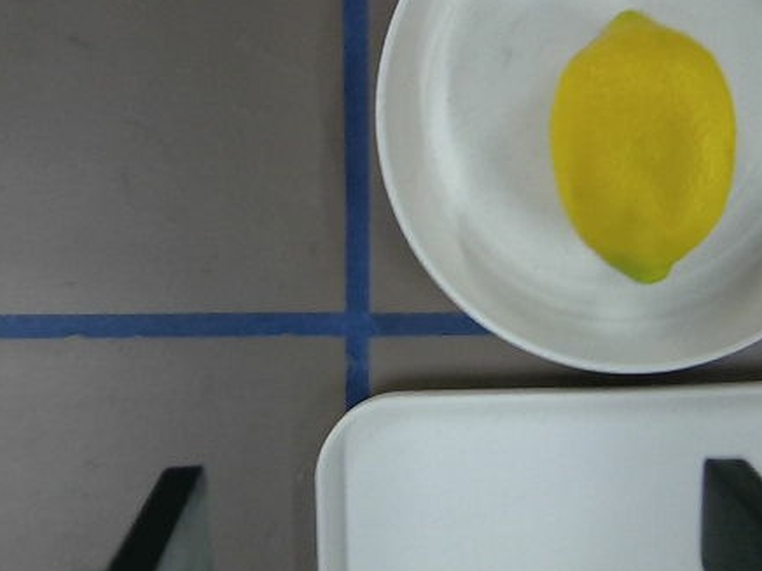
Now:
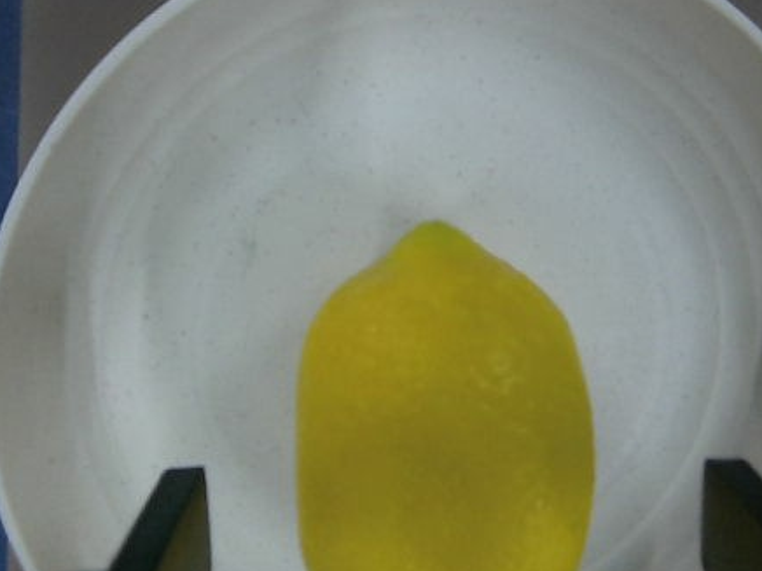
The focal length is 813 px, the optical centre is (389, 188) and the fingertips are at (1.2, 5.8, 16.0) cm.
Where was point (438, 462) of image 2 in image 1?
[649, 124]
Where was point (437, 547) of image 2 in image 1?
[652, 167]
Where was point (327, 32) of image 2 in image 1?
out of view
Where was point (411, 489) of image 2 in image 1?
[635, 140]
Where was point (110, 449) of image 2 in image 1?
[434, 180]
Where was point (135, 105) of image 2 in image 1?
out of view
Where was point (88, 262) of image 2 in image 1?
[418, 66]
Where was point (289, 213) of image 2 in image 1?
[529, 30]
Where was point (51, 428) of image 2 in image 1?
[406, 164]
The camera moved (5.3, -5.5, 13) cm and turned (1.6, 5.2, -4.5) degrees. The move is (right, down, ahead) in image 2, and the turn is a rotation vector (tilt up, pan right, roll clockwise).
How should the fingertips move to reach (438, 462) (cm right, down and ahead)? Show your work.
Match in image 1: (649, 124)
Lens distortion: small
Corrected for the turn = (649, 124) rotated by (-1.6, -5.2, 4.5) degrees = (573, 165)
Shift in y = 165 − 462 = -297 px
Pixels from centre = 165 − 188 = -23 px
Depth = (focal length × move down − pixels from centre × move ahead) / shift = (813 × (-5.5) − (-23) × 13) / (-297) = (-4471.5 − (-299)) / (-297) = -4172.5 / (-297) = 14.0 cm
Right of the camera = (x − centre x) × depth / focal length = (438 − 389) × 14.0 / 813 = 0.8 cm
Down from the camera = (y − centre y) × depth / focal length = (462 − 188) × 14.0 / 813 = 4.7 cm
Offset = (right, down, depth) − fingertips = (0.8, 4.7, 14.0) − (1.2, 5.8, 16.0) = (-0.4, -1.1, -2.0) cm
Between the fingers? maybe
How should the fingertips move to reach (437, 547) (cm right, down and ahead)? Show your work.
Match in image 1: (652, 167)
Lens distortion: small
Corrected for the turn = (652, 167) rotated by (-1.6, -5.2, 4.5) degrees = (573, 207)
Shift in y = 207 − 547 = -340 px
Pixels from centre = 207 − 188 = 19 px
Depth = (focal length × move down − pixels from centre × move ahead) / shift = (813 × (-5.5) − 19 × 13) / (-340) = (-4471.5 − 247) / (-340) = -4718.5 / (-340) = 13.9 cm
Right of the camera = (x − centre x) × depth / focal length = (437 − 389) × 13.9 / 813 = 0.8 cm
Down from the camera = (y − centre y) × depth / focal length = (547 − 188) × 13.9 / 813 = 6.1 cm
Offset = (right, down, depth) − fingertips = (0.8, 6.1, 13.9) − (1.2, 5.8, 16.0) = (-0.4, 0.3, -2.1) cm
Between the fingers? yes
